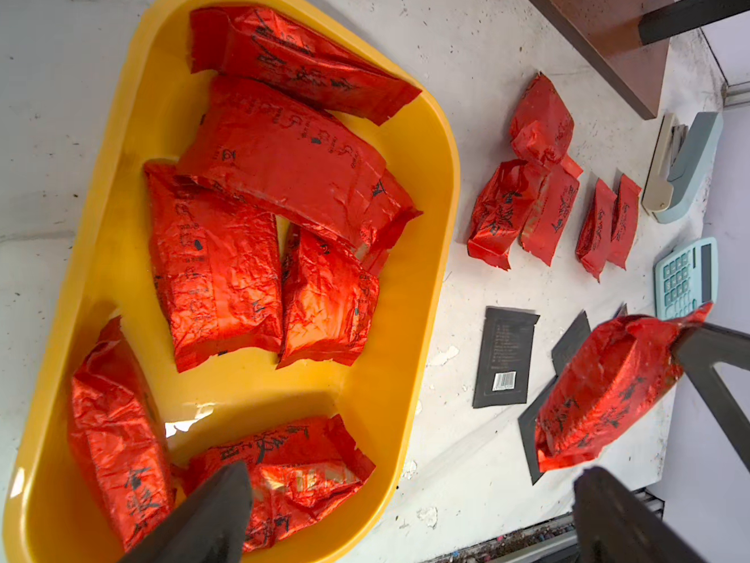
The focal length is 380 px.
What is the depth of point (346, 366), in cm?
26.3
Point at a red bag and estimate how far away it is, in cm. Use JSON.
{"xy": [247, 41], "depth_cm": 16.4}
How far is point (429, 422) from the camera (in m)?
0.322
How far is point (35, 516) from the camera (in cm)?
12.7
